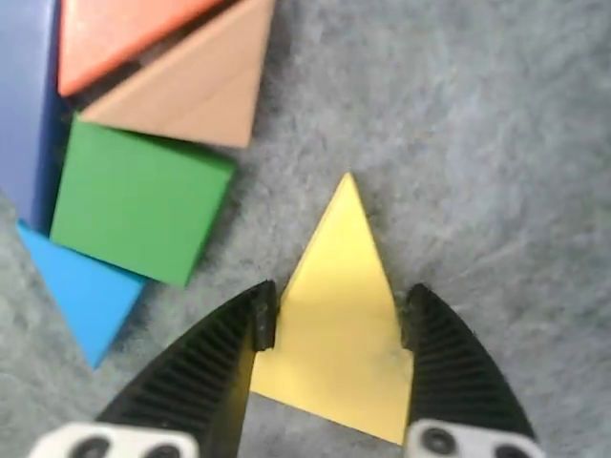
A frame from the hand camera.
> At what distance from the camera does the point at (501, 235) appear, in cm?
11.1
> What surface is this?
A mottled gray surface
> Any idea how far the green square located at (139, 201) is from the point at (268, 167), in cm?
3.2
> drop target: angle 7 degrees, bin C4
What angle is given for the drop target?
7 degrees
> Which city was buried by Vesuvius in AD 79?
Pompeii was buried when Mount Vesuvius erupted in AD 79.
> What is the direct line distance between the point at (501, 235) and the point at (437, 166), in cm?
2.6
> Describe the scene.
A gripper with dark fingers is positioned around a yellow triangular piece. Several other flat, colorful geometric pieces are grouped at the upper left, including green, blue, tan and red-orange ones.
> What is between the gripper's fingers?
It is a yellow triangular piece.
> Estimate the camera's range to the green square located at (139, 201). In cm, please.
10.4
